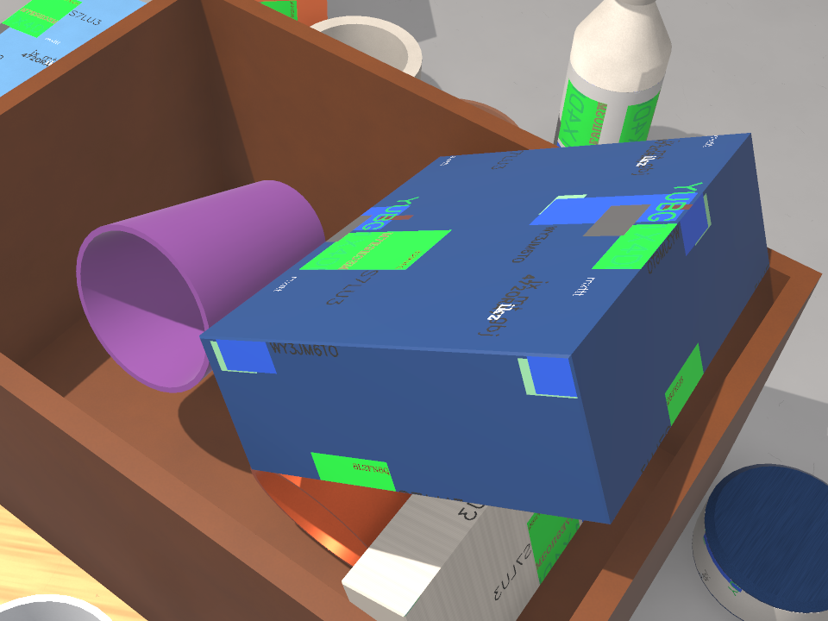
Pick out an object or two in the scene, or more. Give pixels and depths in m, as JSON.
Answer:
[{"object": "box", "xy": [502, 325], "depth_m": 0.341}]

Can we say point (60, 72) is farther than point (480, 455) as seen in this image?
Yes

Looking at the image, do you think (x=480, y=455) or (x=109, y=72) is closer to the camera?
(x=480, y=455)

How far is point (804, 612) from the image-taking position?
514 millimetres

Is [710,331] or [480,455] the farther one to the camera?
[710,331]

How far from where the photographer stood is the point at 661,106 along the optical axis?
806 millimetres

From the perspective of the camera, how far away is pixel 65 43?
794 mm

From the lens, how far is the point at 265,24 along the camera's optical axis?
0.57m

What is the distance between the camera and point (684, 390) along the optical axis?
38.7cm

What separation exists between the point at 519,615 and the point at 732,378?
0.18 meters

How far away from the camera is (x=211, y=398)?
0.61 metres

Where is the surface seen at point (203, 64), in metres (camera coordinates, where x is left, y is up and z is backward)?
(0.127, 0.148, -0.626)

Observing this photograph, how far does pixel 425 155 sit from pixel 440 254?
162 millimetres

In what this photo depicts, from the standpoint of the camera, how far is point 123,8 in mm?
826

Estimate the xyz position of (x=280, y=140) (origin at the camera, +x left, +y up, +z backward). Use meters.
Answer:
(0.081, 0.104, -0.634)

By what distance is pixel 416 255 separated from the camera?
419mm

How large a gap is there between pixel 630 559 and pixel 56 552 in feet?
1.05

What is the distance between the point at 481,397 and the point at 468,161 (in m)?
0.20
